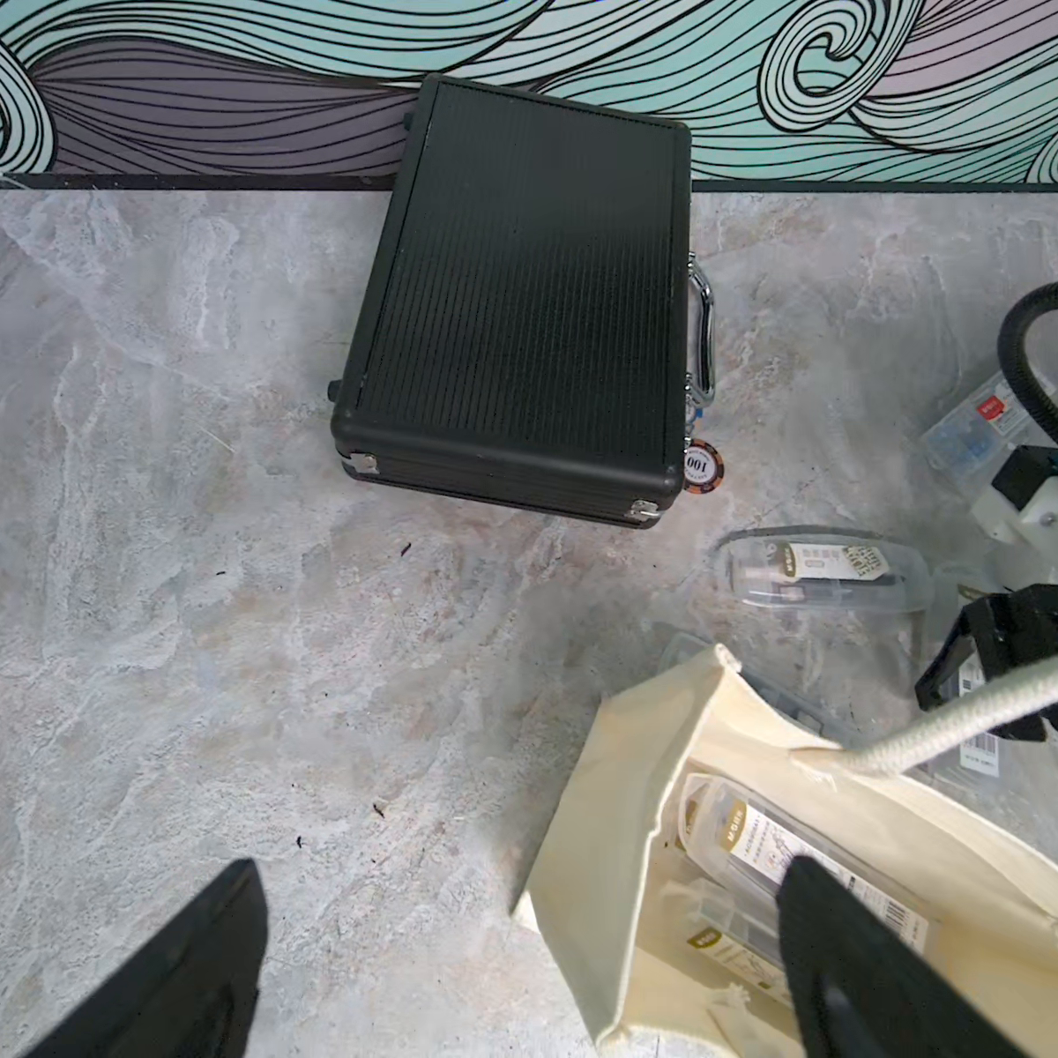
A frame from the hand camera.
Range to the handle located at column 705, row 372 (centimeters)? No need to be exact. Tell me briefly. About 45 cm.
Does the black briefcase located at column 511, row 391 surpass 9.2 cm in width? yes
Can you tell how far the black briefcase located at column 511, row 391 is from the camera (centimeters)? No need to be exact. Tell me briefly. Depth: 35 cm.
